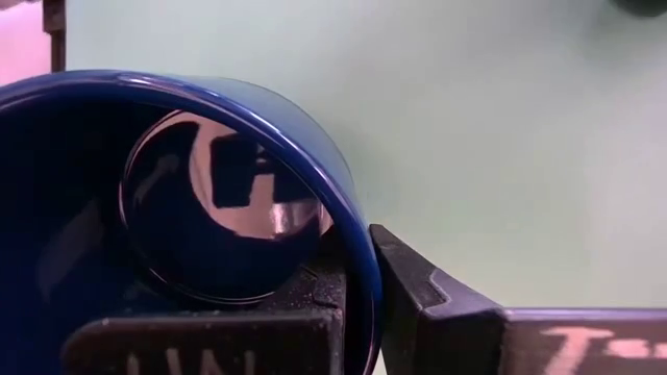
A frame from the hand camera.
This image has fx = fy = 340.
<question>In this photo, does the spot at (458, 272) lie less than 69 millimetres from the point the shot was taken from?</question>
<answer>No.</answer>
<question>What's the distance from my viewpoint to the spot at (265, 192)? No need to be exact.</question>
<answer>Approx. 143 millimetres.</answer>
<question>Which has the lower depth value, the spot at (16, 178) or the spot at (591, 195)?</question>
<answer>The spot at (16, 178).</answer>
<question>Looking at this photo, what's the depth of the spot at (627, 128)? No need to be exact.</question>
<answer>Approx. 143 millimetres.</answer>
<question>please estimate depth for the spot at (386, 175)
No need to be exact.</question>
<answer>Approx. 173 millimetres.</answer>
<question>How far is it from the spot at (490, 136) over to the spot at (16, 178)? No need to be exact.</question>
<answer>Approx. 179 millimetres.</answer>
